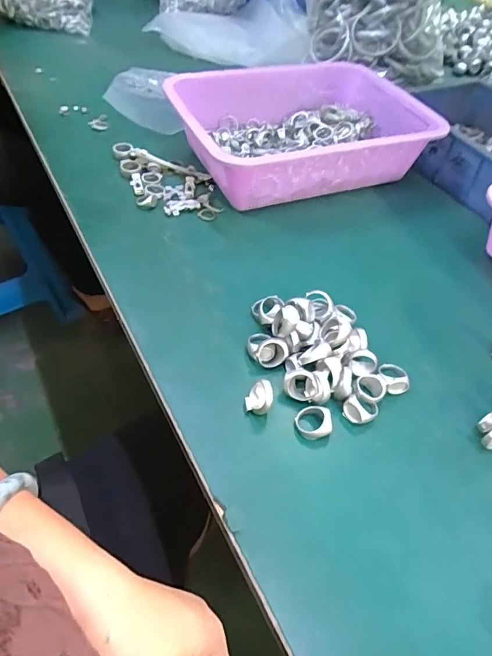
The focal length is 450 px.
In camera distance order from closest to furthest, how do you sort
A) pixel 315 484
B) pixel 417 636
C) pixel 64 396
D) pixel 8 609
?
pixel 8 609 → pixel 417 636 → pixel 315 484 → pixel 64 396

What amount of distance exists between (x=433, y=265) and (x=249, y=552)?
1.242 ft

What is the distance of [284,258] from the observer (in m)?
0.476

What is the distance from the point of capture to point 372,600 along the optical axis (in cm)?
27.0

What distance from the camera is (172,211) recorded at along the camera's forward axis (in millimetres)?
500

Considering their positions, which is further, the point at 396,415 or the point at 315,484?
the point at 396,415

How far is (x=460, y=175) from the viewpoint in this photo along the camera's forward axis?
1.815 feet

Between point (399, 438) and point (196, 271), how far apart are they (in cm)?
24.1

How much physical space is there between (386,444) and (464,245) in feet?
1.016

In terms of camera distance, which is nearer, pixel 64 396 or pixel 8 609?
pixel 8 609

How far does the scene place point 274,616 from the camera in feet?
0.850

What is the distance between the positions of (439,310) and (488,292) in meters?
0.060

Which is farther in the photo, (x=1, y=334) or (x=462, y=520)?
(x=1, y=334)

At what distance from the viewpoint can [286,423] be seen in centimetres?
34.1

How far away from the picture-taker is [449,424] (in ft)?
1.160

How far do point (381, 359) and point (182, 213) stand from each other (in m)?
0.271

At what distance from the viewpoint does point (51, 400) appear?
3.842ft

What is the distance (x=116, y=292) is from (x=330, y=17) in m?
0.555

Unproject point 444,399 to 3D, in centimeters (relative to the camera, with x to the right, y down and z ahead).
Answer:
(16.4, 5.9, 36.8)

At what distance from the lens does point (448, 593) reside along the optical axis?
0.275 m

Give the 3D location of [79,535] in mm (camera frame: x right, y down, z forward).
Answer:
(-89, 111, 237)

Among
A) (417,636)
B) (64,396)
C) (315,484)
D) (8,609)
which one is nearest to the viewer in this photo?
(8,609)

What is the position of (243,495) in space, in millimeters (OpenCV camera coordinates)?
(-2, 115, 306)
